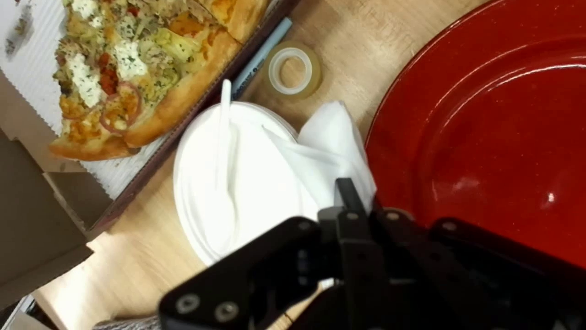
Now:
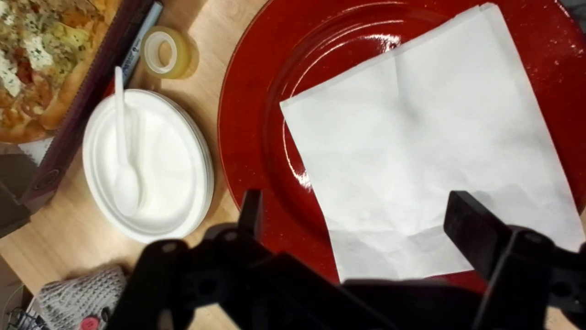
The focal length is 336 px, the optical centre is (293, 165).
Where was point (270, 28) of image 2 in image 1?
[448, 53]
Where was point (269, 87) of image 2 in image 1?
[428, 118]
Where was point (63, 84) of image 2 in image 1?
[164, 98]
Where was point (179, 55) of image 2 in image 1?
[313, 75]
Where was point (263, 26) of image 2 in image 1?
[440, 51]
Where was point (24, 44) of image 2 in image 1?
[113, 50]
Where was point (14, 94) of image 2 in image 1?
[91, 105]
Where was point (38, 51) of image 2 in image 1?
[131, 59]
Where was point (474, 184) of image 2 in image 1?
out of view
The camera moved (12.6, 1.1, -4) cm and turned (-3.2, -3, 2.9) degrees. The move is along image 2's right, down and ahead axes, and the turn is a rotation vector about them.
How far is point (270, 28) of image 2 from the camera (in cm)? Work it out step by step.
Match in image 1: (448, 53)
Lens distortion: small
Without the rotation = (448, 53) rotated by (3.2, 3, -2.9) degrees = (467, 20)
Parallax in x = 467 − 270 = 197 px
Pixels from centre = 467 − 293 = 174 px
Depth = (focal length × move right − pixels from centre × move ahead) ÷ parallax = (336 × 12.6 − 174 × (-4)) ÷ 197 = (4233.6 − (-696)) ÷ 197 = 4929.6 ÷ 197 = 25.0 cm
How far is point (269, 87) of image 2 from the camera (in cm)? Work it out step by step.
Match in image 1: (428, 118)
Lens distortion: small
Without the rotation = (428, 118) rotated by (3.2, 3, -2.9) degrees = (447, 90)
Parallax in x = 447 − 269 = 178 px
Pixels from centre = 447 − 293 = 154 px
Depth = (focal length × move right − pixels from centre × move ahead) ÷ parallax = (336 × 12.6 − 154 × (-4)) ÷ 178 = (4233.6 − (-616)) ÷ 178 = 4849.6 ÷ 178 = 27.2 cm
